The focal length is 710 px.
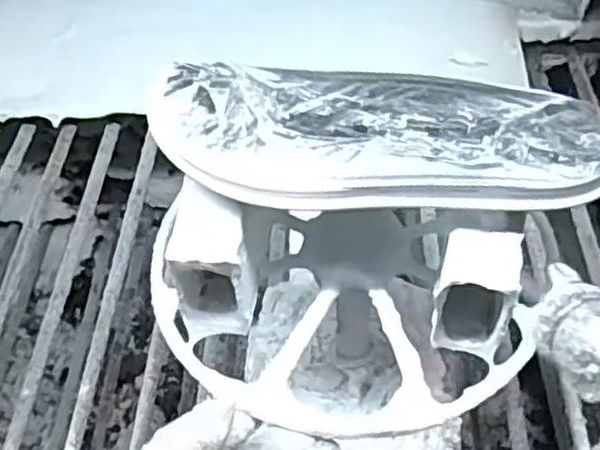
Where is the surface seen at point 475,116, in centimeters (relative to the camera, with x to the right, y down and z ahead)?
(9.8, -6.1, 39.5)

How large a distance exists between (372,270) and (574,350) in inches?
9.66

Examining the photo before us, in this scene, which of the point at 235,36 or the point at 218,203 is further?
the point at 235,36

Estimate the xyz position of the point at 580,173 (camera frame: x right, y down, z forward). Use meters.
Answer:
(0.150, -0.027, 0.374)

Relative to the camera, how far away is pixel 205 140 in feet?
1.324

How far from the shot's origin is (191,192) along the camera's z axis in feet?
1.441

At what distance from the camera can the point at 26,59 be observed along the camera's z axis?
3.560ft

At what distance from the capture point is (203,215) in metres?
0.426

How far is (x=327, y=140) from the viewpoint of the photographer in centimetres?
39.8

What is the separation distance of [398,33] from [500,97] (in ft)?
2.106

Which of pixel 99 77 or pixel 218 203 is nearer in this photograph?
pixel 218 203

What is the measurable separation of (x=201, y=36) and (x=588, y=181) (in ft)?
2.482

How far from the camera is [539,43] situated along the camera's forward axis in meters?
1.126

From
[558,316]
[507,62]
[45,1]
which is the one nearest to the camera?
[558,316]

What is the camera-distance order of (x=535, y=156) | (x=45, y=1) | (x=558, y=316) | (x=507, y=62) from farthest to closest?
(x=45, y=1) → (x=507, y=62) → (x=535, y=156) → (x=558, y=316)

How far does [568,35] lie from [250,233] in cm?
84.8

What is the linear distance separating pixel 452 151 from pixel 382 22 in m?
0.696

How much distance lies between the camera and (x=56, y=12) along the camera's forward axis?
114.9 cm

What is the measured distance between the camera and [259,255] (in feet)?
1.536

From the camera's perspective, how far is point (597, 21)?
1.086 metres

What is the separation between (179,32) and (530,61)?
54.4 cm

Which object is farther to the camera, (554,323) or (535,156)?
(535,156)

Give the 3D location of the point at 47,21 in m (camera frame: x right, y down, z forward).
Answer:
(-0.396, -0.320, 1.141)
